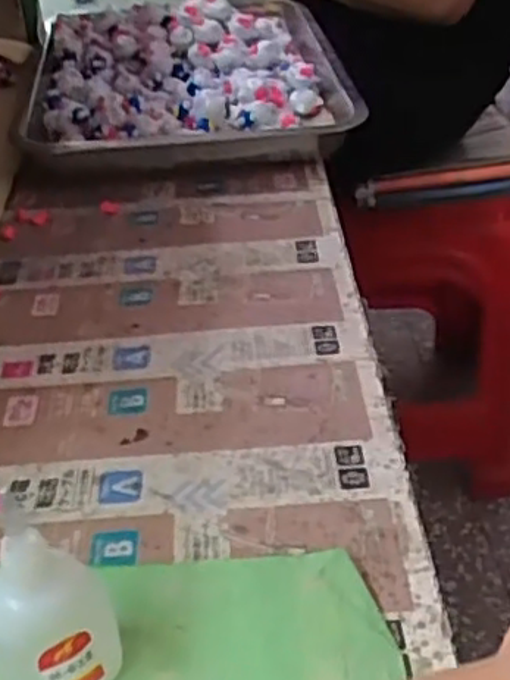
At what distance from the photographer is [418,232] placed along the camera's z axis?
1.11 m

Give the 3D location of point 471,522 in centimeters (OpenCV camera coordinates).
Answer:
(34.5, 29.1, 135.0)

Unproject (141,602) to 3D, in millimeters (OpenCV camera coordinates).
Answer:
(-45, 104, 329)

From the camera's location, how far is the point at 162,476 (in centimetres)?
38.8

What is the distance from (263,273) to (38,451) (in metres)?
0.19

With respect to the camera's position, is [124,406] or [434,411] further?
[434,411]

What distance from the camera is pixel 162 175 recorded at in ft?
2.07

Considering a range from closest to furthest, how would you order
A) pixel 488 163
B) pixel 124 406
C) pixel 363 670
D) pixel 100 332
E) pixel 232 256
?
pixel 363 670 < pixel 124 406 < pixel 100 332 < pixel 232 256 < pixel 488 163

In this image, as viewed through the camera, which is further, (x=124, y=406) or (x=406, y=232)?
(x=406, y=232)

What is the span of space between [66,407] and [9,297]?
0.389 feet

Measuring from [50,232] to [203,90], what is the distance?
188 millimetres

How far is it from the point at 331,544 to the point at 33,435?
0.16 metres

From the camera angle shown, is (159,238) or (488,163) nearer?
(159,238)

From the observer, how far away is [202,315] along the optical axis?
1.623ft

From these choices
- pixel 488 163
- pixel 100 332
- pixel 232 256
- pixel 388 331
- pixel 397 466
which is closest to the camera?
pixel 397 466

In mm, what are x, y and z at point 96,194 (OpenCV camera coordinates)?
(-122, -111, 645)

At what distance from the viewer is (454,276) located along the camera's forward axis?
1185mm

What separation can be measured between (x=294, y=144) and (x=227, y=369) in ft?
0.78

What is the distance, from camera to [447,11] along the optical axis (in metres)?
0.94

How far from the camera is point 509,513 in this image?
4.457 ft

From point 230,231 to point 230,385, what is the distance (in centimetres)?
16.7

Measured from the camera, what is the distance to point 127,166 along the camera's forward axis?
61.8 centimetres

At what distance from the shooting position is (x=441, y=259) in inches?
45.44
